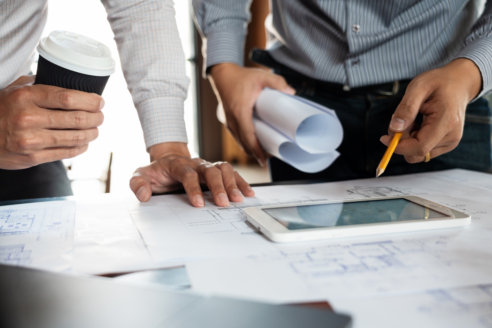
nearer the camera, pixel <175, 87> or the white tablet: white tablet
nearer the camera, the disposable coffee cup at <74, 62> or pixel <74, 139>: disposable coffee cup at <74, 62>
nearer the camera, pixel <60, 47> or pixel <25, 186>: pixel <60, 47>
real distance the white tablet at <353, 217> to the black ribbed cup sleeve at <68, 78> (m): 0.337
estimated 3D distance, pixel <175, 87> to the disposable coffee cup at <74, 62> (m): 0.294
